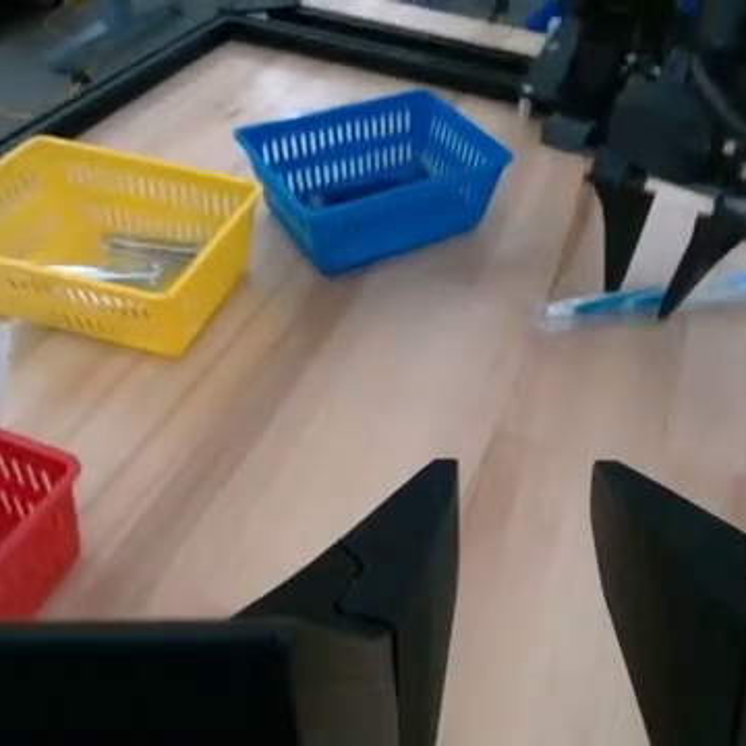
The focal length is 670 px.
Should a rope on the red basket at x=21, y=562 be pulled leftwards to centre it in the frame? no
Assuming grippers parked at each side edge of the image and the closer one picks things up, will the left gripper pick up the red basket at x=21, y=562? yes
